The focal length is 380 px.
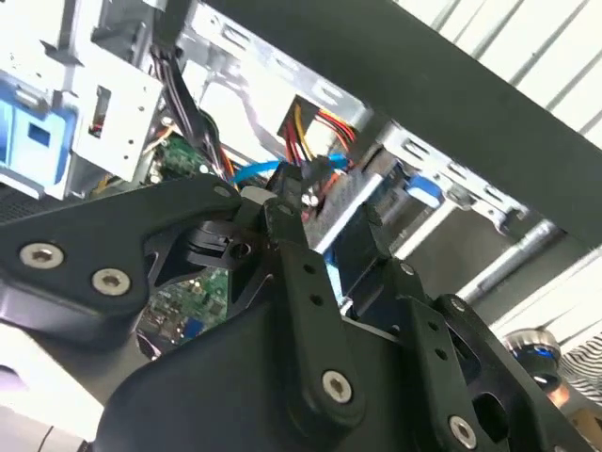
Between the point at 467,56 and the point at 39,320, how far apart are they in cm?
15.6

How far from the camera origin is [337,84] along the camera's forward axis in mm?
153

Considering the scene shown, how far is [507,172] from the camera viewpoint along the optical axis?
0.541 feet

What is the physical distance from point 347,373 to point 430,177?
142mm

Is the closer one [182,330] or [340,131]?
[340,131]

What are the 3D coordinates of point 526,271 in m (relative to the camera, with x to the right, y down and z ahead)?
(0.118, 0.025, 0.192)

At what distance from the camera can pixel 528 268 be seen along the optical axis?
0.192m

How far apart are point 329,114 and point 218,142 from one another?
0.100 meters

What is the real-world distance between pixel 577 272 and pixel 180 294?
0.452m

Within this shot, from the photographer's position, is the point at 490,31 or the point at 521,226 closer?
the point at 521,226

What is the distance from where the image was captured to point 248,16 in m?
0.144

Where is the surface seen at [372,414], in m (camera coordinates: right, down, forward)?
(0.013, 0.035, 0.069)

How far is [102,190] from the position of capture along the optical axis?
15.12 inches

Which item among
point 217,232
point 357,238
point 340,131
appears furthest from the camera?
point 340,131

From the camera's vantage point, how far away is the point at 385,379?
0.255 feet

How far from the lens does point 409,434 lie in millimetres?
69

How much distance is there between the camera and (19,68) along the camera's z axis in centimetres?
17.6

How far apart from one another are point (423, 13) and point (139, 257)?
305 mm

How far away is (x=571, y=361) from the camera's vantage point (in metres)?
0.716

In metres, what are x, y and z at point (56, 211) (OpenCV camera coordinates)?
(-0.048, -0.003, 0.074)

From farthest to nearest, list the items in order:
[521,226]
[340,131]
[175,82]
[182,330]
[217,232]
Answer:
1. [182,330]
2. [340,131]
3. [175,82]
4. [521,226]
5. [217,232]

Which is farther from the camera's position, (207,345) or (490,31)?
(490,31)

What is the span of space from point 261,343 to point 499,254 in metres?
0.174
